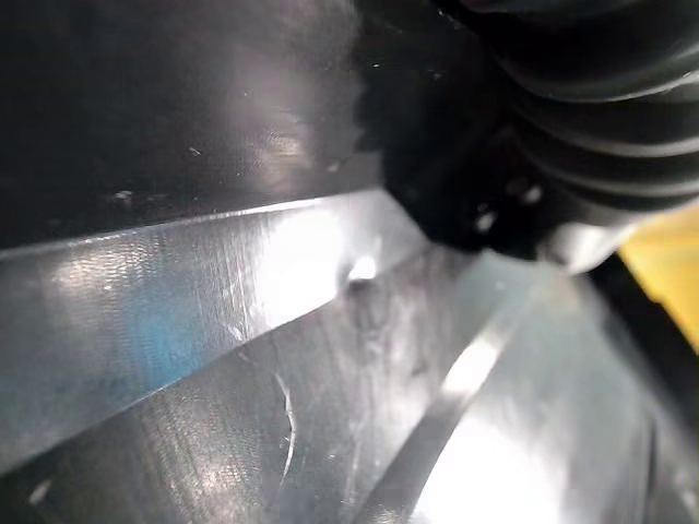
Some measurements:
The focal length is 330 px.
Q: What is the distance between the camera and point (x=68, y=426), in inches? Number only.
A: 2.4
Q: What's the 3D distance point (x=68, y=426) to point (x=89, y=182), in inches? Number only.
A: 1.9
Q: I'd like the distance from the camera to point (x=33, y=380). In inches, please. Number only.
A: 2.5
